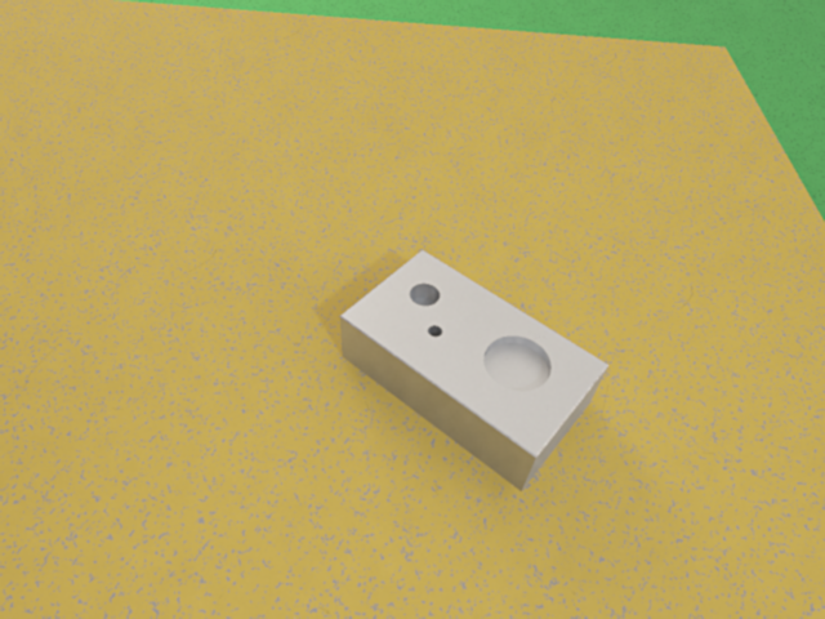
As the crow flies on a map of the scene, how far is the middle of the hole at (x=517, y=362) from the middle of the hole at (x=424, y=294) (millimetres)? 51
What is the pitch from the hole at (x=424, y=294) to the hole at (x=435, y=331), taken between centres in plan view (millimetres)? 21
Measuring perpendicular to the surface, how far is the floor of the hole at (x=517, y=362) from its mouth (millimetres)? 5
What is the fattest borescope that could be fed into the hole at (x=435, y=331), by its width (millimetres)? 6
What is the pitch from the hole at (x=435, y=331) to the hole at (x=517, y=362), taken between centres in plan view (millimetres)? 36
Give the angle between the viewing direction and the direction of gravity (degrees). 41
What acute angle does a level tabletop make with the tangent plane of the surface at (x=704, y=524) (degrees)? 0
